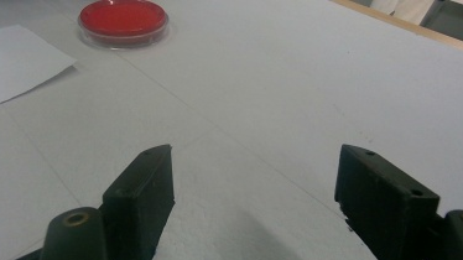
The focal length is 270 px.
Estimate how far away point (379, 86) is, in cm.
23.5
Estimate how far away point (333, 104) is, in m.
0.210
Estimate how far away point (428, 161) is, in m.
0.178
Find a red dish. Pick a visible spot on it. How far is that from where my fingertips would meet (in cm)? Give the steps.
Where the fingertips would meet: pixel (252, 163), depth ≈ 11.2 cm
Red dish: pixel (124, 19), depth ≈ 24.4 cm
Forward = object depth - fingertip depth = 24.4 - 11.2 = 13.2 cm
Right of the fingertips ≈ -10.6 cm
Down from the fingertips ≈ -12.4 cm
Total distance = √(forward² + right² + down²) = √(13.2² + (-10.6)² + (-12.4)²) = 21.0 cm
